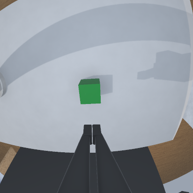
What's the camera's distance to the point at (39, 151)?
629 mm, roughly.
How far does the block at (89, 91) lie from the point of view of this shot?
It's roughly 210 mm from the lens.
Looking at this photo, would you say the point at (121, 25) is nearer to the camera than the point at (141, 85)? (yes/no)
Yes
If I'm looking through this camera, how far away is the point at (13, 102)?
About 267 mm.
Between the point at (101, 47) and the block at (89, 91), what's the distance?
About 100 mm apart.
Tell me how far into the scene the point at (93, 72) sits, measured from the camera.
Its depth is about 238 mm.
